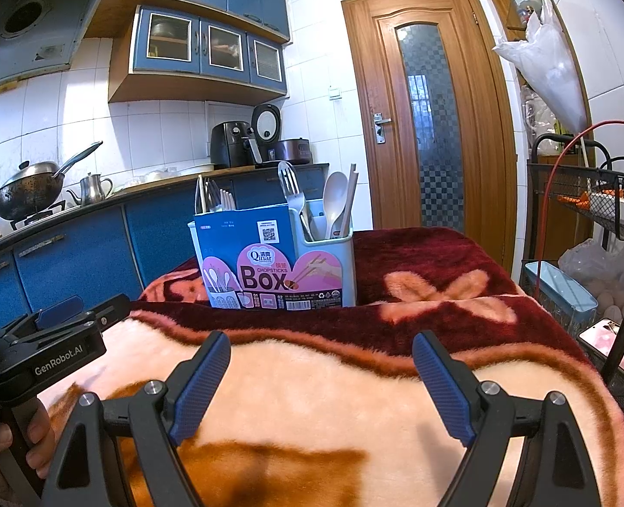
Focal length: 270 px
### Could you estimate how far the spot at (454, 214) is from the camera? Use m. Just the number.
1.32

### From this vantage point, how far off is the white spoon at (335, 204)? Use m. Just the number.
0.30

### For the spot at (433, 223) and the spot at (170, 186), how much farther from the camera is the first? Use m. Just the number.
0.63

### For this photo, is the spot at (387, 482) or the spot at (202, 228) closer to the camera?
spot at (387, 482)

